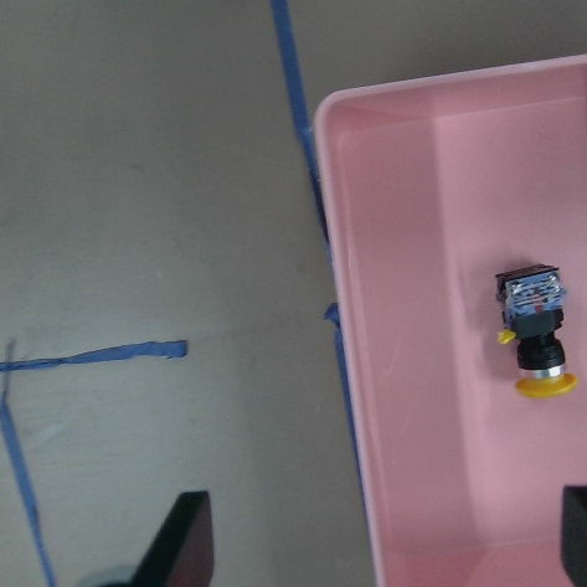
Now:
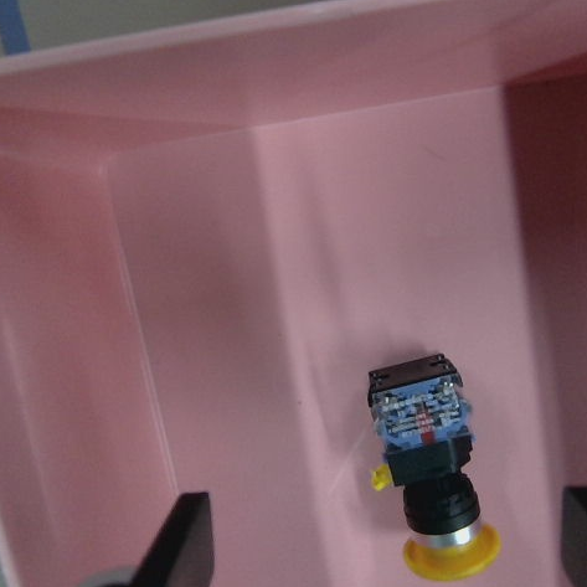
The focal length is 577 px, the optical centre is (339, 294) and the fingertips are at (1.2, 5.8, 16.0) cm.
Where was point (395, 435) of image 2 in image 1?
[519, 307]
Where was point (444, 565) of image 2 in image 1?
[542, 388]
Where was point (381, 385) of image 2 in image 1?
[510, 277]
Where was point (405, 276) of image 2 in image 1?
[522, 214]
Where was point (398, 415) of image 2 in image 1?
[522, 294]
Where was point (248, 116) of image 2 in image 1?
[431, 111]
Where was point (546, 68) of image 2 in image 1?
out of view
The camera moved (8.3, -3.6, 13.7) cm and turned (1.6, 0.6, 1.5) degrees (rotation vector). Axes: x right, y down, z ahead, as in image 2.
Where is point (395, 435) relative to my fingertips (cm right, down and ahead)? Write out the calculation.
Match in image 1: (519, 307)
Lens distortion: small
Without the rotation = (519, 307) rotated by (-1.6, -0.6, -1.5) degrees = (513, 318)
Parallax in x = 513 - 395 = 118 px
Pixels from centre = 513 - 339 = 174 px
Depth = (focal length * move right - pixels from centre * move ahead) / parallax = (577 * 8.3 - 174 * 13.7) / 118 = (4789.1 - 2383.8) / 118 = 2405.3 / 118 = 20.4 cm
Right of the camera = (x - centre x) * depth / focal length = (395 - 339) * 20.4 / 577 = 2.0 cm
Down from the camera = (y - centre y) * depth / focal length = (435 - 294) * 20.4 / 577 = 5.0 cm
From the fingertips = (right, down, depth) - fingertips = (2.0, 5.0, 20.4) - (1.2, 5.8, 16.0) = (0.8, -0.8, 4.4) cm
Would closing now pinch that exact spot? no
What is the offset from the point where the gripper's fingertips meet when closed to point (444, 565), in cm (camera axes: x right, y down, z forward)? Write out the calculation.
Match in image 1: (542, 388)
Lens distortion: small
Without the rotation = (542, 388) rotated by (-1.6, -0.6, -1.5) degrees = (539, 399)
Parallax in y = 399 - 565 = -166 px
Pixels from centre = 399 - 294 = 105 px
Depth = (focal length * move down - pixels from centre * move ahead) / parallax = (577 * (-3.6) - 105 * 13.7) / (-166) = (-2077.2 - 1438.5) / (-166) = -3515.7 / (-166) = 21.2 cm
Right of the camera = (x - centre x) * depth / focal length = (444 - 339) * 21.2 / 577 = 3.9 cm
Down from the camera = (y - centre y) * depth / focal length = (565 - 294) * 21.2 / 577 = 10.0 cm
From the fingertips = (right, down, depth) - fingertips = (3.9, 10.0, 21.2) - (1.2, 5.8, 16.0) = (2.7, 4.2, 5.2) cm
Would closing now pinch that exact spot? no
